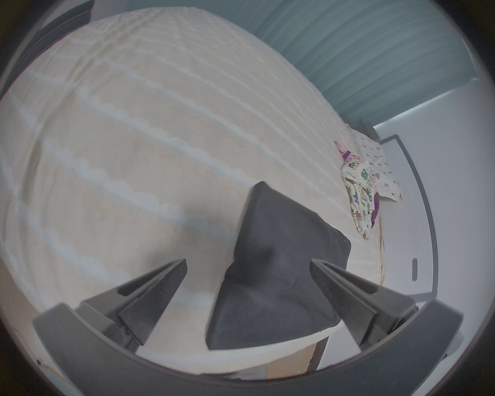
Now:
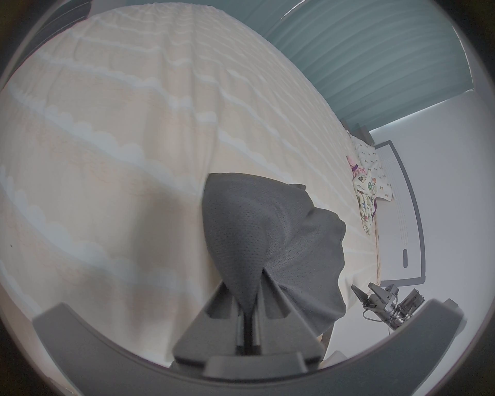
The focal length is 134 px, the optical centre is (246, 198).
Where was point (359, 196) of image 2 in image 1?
[350, 187]
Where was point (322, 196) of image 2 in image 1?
[232, 158]
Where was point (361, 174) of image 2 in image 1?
[353, 160]
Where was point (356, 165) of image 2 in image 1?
[348, 152]
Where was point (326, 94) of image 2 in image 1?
[322, 87]
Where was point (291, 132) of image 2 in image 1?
[191, 86]
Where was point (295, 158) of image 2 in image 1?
[177, 107]
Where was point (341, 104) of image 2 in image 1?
[340, 97]
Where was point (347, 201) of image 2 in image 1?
[320, 186]
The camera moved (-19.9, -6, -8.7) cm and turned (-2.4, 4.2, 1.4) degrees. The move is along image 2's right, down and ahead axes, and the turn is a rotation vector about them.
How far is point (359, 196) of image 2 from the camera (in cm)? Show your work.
Same point in image 1: (350, 187)
Lens distortion: too large to triangulate
Depth ≈ 53.4 cm
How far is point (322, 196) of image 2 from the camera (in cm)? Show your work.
Same point in image 1: (232, 158)
Lens distortion: too large to triangulate
Depth ≈ 26.5 cm
